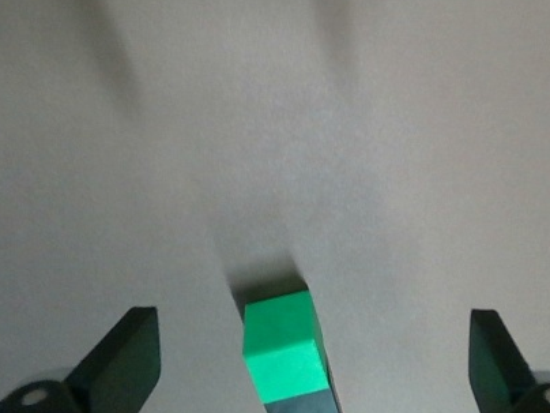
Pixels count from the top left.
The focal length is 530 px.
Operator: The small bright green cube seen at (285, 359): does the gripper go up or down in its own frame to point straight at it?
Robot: down
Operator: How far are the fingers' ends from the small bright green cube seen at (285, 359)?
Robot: 8.7 centimetres
